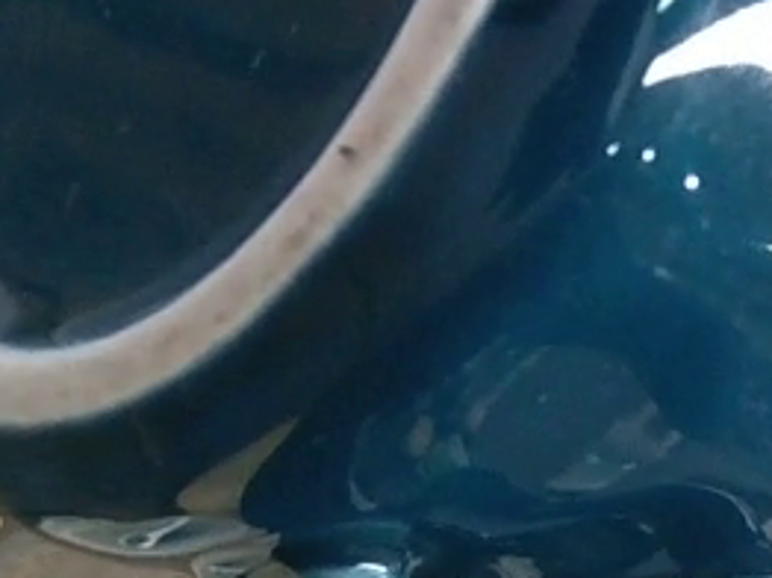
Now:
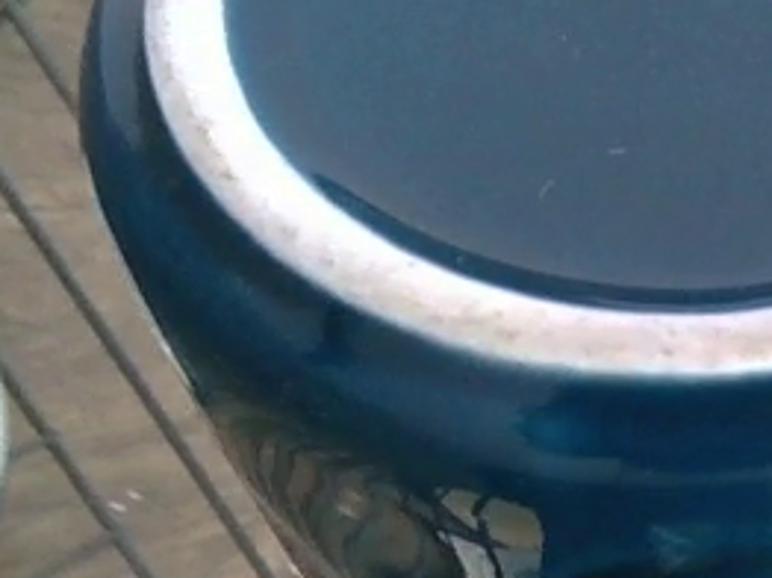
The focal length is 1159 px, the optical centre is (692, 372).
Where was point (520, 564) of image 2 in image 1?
moved
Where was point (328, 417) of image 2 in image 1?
on the gripper
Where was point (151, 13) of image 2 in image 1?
moved
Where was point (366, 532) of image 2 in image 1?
on the gripper
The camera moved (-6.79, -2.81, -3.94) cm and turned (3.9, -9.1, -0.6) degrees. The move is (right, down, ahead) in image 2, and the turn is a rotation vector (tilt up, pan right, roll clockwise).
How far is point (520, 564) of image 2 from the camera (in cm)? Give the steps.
Match in image 1: it moved, so can't triangulate
Estimated depth ≈ 7.5 cm
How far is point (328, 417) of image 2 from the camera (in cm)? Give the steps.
Match in image 1: it moves with the camera, so can't triangulate
Estimated depth ≈ 6.8 cm
